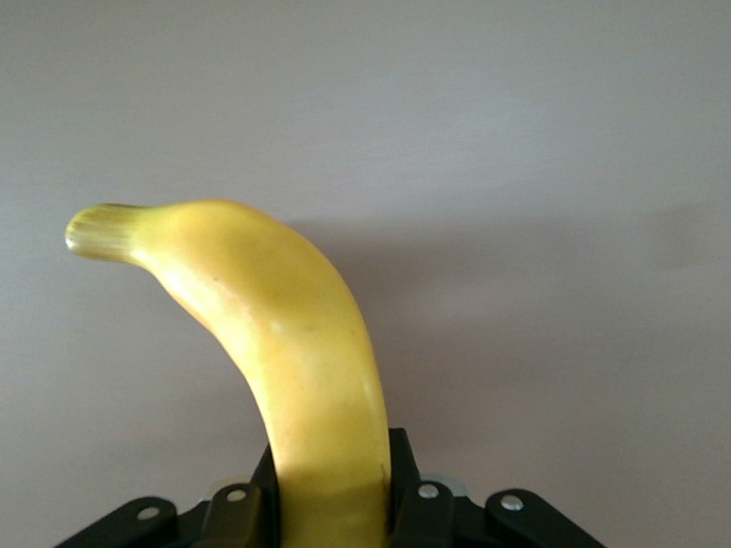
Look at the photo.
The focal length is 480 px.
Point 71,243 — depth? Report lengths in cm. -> 13.9 cm
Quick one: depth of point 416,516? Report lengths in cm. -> 10.3 cm
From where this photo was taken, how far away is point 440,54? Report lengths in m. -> 0.215 m
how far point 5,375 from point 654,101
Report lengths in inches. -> 13.9 in
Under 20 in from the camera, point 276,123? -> yes
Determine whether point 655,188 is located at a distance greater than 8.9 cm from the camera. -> yes
